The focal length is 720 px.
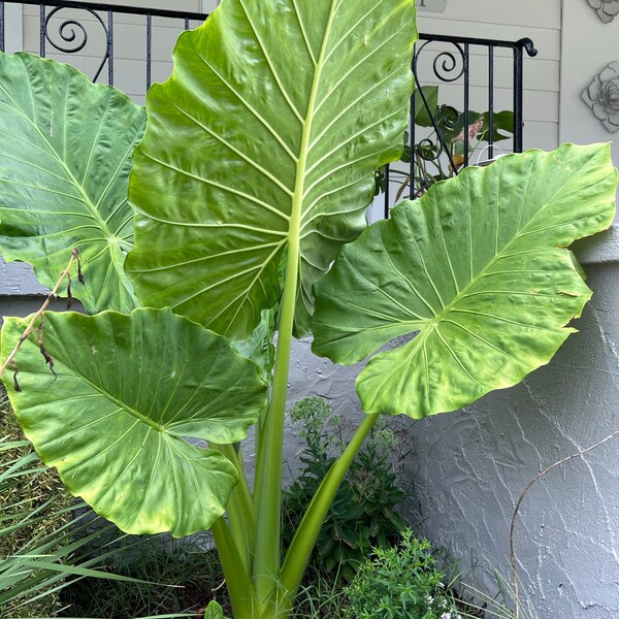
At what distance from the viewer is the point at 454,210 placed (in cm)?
160

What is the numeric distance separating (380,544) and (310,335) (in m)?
0.73

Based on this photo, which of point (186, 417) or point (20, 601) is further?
point (20, 601)

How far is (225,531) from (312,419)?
2.38 feet

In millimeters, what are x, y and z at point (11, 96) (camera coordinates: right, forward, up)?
(-710, 1708, 508)

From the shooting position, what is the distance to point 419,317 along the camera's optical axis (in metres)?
1.66

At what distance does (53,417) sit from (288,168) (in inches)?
27.5

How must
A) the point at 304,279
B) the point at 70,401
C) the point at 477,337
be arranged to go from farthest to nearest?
1. the point at 304,279
2. the point at 477,337
3. the point at 70,401

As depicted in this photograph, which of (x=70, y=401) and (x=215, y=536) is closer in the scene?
(x=70, y=401)

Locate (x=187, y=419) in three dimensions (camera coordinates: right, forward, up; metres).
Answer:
(-0.24, 1.38, -0.21)

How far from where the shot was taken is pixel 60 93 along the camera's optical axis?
1.77 metres

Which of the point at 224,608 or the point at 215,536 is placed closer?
the point at 215,536

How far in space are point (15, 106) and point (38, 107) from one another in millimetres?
53

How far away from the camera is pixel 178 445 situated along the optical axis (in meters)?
1.35

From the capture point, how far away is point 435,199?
1.62 m

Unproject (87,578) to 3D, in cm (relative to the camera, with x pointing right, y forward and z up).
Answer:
(-65, 210, -79)

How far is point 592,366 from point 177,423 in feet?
2.85

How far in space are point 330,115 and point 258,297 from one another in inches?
18.3

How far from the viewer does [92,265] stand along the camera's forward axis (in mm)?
1728

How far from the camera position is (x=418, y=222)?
1647mm

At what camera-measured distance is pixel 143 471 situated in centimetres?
126

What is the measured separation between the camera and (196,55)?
52.5 inches

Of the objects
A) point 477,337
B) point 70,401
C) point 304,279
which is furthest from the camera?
point 304,279
